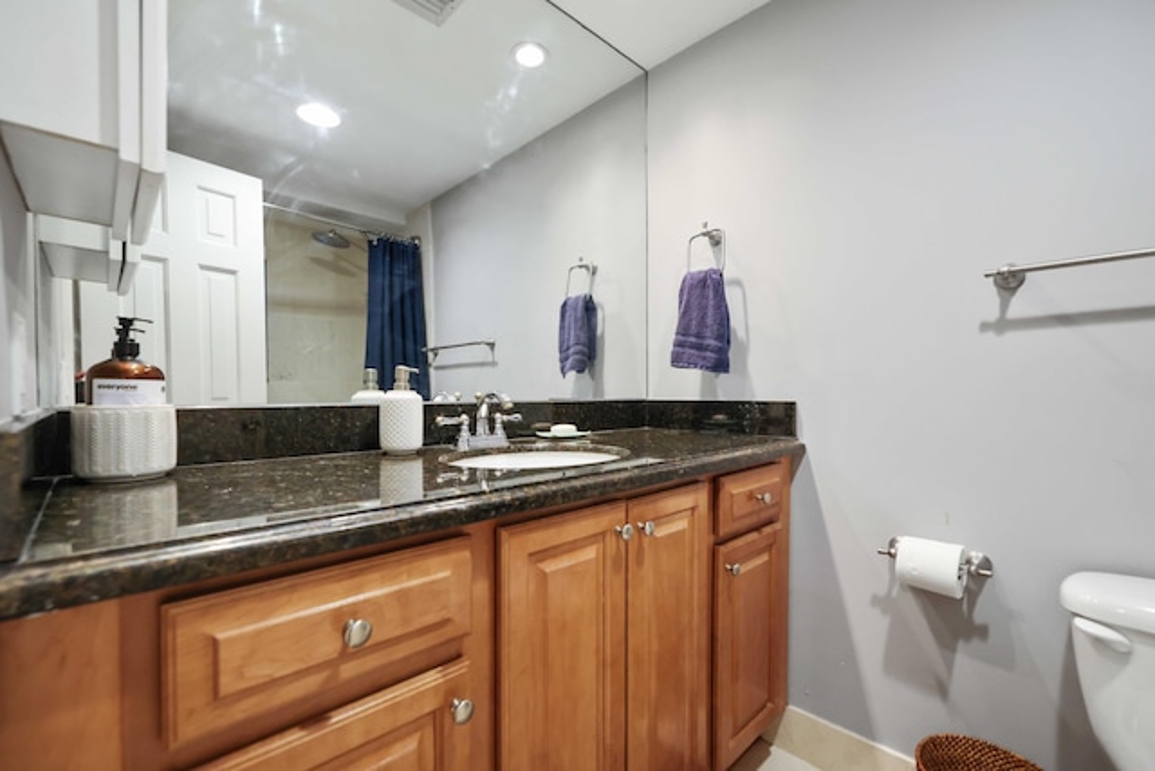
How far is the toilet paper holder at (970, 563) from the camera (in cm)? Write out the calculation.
Opposite edges: (877, 550), (994, 574)
Actual span ≈ 27.9 cm
Span in the image = √((994 − 877)² + (574 − 550)²) = 119 px
Focal length ≈ 480 px
Depth = focal length × actual span / span in the image = 480 × 27.9 / 119 = 112.5 cm
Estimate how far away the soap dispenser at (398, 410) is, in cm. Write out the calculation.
Opposite edges: (401, 365), (401, 454)
Actual span ≈ 20.3 cm
Span in the image = 454 − 365 = 89 px
Depth = focal length × actual span / span in the image = 480 × 20.3 / 89 = 109.5 cm
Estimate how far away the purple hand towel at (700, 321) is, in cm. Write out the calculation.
Opposite edges: (705, 269), (699, 370)
Actual span ≈ 33.6 cm
Span in the image = √((705 − 699)² + (370 − 269)²) = 101 px
Depth = focal length × actual span / span in the image = 480 × 33.6 / 101 = 159.7 cm
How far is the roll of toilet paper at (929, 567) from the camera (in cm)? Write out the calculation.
Opposite edges: (893, 567), (965, 567)
Actual span ≈ 17.2 cm
Span in the image = 965 − 893 = 72 px
Depth = focal length × actual span / span in the image = 480 × 17.2 / 72 = 114.7 cm
